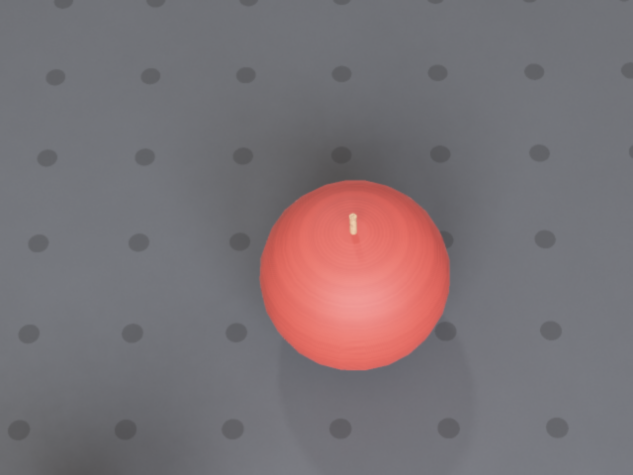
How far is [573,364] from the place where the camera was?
0.63 m

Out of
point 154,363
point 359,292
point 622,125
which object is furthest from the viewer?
point 622,125

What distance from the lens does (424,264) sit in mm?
596

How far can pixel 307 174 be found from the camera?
0.68m

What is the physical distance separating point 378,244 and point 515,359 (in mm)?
82

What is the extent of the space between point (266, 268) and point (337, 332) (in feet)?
0.12

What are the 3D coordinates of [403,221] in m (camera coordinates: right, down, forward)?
(0.030, -0.006, 0.598)

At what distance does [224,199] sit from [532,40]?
146 millimetres

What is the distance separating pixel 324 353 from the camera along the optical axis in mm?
602

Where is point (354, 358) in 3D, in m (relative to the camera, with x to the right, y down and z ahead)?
(0.013, 0.043, 0.602)

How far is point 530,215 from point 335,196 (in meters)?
0.10

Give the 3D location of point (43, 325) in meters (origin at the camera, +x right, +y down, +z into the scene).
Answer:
(-0.104, 0.033, 0.650)

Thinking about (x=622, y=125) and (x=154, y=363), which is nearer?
(x=154, y=363)

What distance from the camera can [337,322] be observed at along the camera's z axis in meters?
0.59

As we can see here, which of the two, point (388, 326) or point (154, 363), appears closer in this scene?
point (388, 326)

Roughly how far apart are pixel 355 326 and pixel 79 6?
21.8 cm

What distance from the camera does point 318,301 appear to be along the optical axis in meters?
0.59

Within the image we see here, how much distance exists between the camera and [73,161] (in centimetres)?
68.6

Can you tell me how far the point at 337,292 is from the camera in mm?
587

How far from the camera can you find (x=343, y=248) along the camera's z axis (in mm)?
590

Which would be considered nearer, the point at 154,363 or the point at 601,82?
the point at 154,363

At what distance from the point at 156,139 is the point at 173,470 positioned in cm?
14.4

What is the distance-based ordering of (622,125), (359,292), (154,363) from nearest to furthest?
(359,292)
(154,363)
(622,125)
